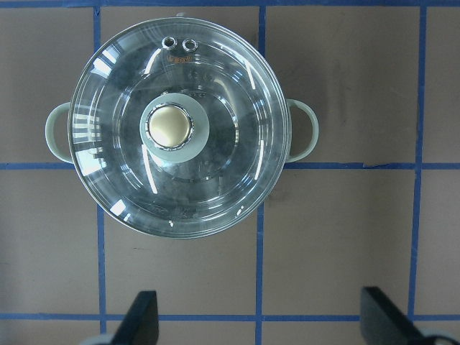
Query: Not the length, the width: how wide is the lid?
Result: 9 in
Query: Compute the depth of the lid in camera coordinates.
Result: 17 in
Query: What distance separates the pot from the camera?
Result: 14 in
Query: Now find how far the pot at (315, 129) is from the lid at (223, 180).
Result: 5 in
